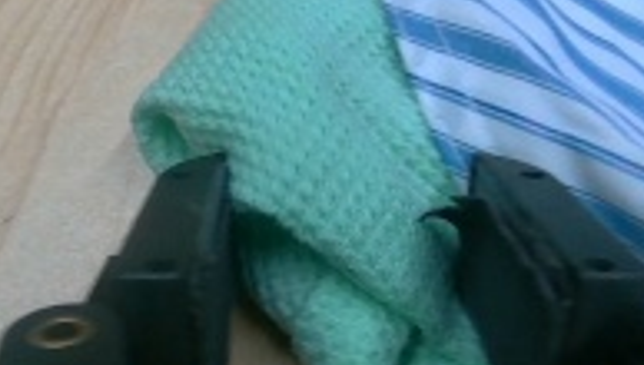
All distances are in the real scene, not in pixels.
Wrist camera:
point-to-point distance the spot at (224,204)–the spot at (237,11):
0.033 meters.
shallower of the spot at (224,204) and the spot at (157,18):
The spot at (224,204).
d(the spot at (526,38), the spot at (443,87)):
0.017 meters.
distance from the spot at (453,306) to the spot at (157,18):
0.078 meters.
